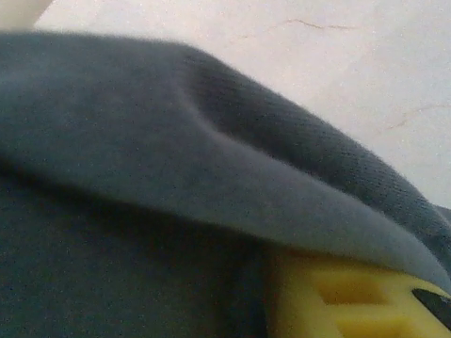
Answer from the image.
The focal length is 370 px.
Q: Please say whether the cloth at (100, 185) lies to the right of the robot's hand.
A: no
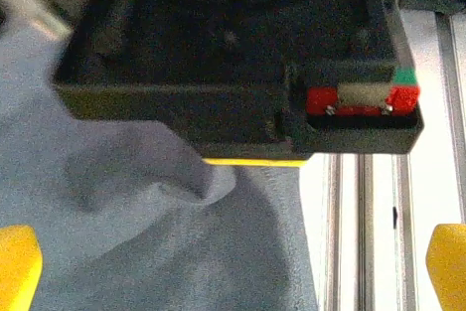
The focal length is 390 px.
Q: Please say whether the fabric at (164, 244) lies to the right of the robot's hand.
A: no
